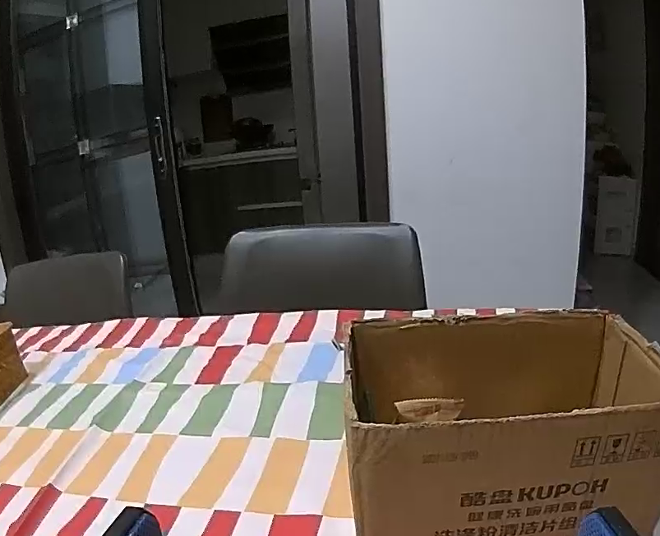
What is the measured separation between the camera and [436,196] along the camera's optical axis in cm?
148.3

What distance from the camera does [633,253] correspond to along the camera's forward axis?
3.272 metres

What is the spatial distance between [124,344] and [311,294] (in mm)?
341

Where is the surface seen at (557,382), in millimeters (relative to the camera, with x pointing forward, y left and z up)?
(411, -203, -97)

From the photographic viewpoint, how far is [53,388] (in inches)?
25.85

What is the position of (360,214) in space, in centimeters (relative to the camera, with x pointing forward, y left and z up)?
(160.5, -9.4, 17.0)

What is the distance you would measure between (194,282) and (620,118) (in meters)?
3.286

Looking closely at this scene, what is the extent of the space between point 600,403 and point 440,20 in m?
1.244

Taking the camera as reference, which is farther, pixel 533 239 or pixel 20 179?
pixel 20 179

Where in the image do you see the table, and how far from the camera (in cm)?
(305,391), 58.8 cm

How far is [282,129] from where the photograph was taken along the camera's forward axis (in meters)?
3.693

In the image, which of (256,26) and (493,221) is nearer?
(493,221)

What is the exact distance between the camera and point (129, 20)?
155.2cm

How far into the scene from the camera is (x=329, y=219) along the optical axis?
1790 mm

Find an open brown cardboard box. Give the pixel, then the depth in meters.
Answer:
[512,467], 0.271 meters

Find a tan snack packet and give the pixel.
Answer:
(430,409)

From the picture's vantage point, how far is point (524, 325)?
39.5 cm

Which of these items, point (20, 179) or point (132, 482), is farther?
point (20, 179)

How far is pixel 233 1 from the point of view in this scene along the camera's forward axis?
3.327 metres

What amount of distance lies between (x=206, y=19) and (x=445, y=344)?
3717 millimetres
